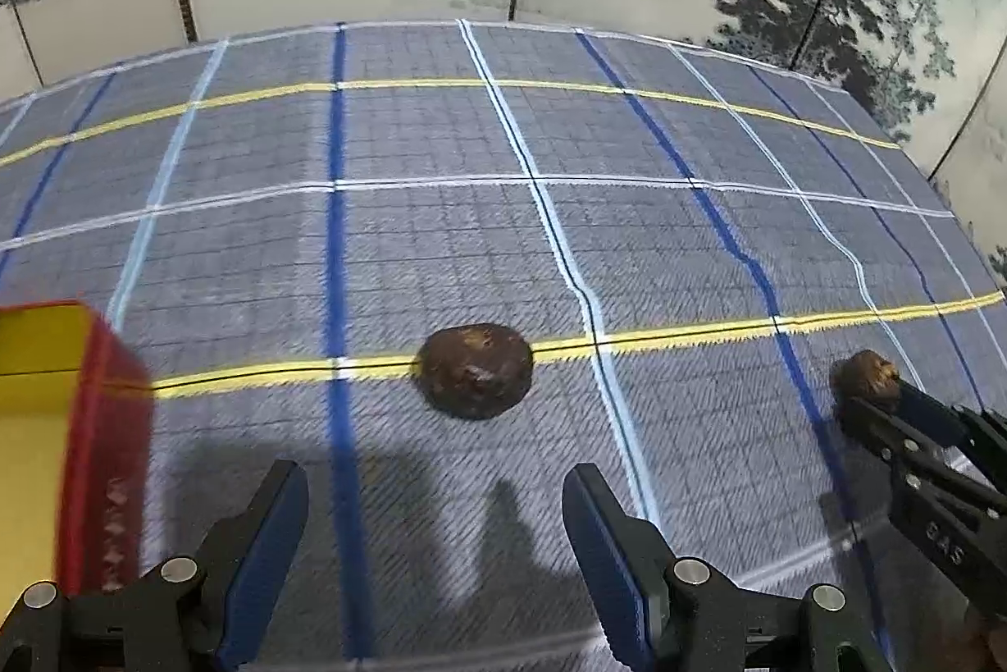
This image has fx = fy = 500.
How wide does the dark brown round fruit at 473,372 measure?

0.040 m

